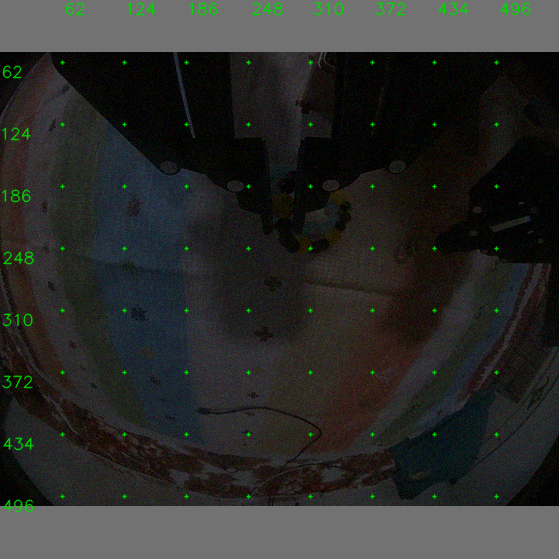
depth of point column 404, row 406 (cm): 31
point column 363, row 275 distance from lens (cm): 20
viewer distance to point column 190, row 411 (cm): 27
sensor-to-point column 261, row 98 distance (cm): 13
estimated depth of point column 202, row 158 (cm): 6
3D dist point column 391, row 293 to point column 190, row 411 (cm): 34
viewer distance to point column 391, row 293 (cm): 21
